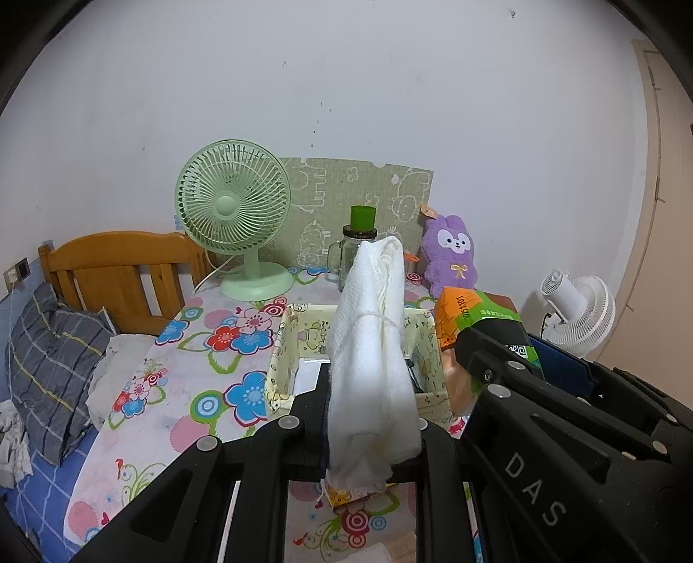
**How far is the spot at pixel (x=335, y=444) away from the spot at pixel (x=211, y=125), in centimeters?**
Approx. 71.8 centimeters

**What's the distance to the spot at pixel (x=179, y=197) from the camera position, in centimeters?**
Approx. 37.5 centimeters

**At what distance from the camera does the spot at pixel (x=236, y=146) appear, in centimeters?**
Approx. 34.7 centimeters

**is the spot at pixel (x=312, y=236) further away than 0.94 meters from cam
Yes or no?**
No

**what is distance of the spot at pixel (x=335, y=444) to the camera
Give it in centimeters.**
Approx. 6.5 centimeters

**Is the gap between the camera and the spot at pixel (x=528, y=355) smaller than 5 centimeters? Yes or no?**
No

